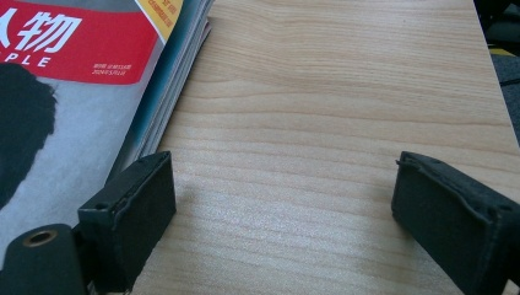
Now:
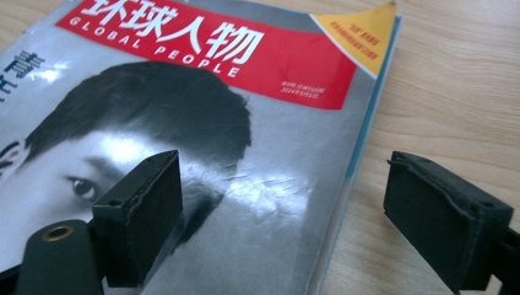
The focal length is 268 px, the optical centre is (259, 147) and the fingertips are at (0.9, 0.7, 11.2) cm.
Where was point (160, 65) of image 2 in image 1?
out of view
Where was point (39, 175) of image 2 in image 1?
out of view
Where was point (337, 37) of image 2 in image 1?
[151, 12]
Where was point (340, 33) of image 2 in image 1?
[153, 8]
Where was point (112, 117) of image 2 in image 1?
out of view
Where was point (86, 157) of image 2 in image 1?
out of view
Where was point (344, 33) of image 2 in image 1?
[157, 8]
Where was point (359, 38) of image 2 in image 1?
[167, 10]
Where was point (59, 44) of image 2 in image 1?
out of view
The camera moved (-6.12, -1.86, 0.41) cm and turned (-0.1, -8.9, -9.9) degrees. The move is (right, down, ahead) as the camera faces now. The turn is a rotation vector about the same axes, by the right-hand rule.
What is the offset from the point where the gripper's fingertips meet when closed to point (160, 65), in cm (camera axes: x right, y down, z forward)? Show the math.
Match in image 1: out of view, so can't triangulate
Depth ≈ 14.6 cm
Right of the camera = (x − centre x) × depth / focal length = (160 − 259) × 14.6 / 268 = -5.4 cm
Down from the camera = (y − centre y) × depth / focal length = (65 − 147) × 14.6 / 268 = -4.5 cm
From the fingertips = (right, down, depth) − fingertips = (-5.4, -4.5, 14.6) − (0.9, 0.7, 11.2) = (-6.3, -5.2, 3.4) cm
Between the fingers? no
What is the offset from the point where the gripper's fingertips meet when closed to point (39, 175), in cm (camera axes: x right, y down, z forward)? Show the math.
Match in image 1: out of view, so can't triangulate
Depth ≈ 11.8 cm
Right of the camera = (x − centre x) × depth / focal length = (39 − 259) × 11.8 / 268 = -9.7 cm
Down from the camera = (y − centre y) × depth / focal length = (175 − 147) × 11.8 / 268 = 1.2 cm
From the fingertips = (right, down, depth) − fingertips = (-9.7, 1.2, 11.8) − (0.9, 0.7, 11.2) = (-10.6, 0.5, 0.6) cm
Between the fingers? no
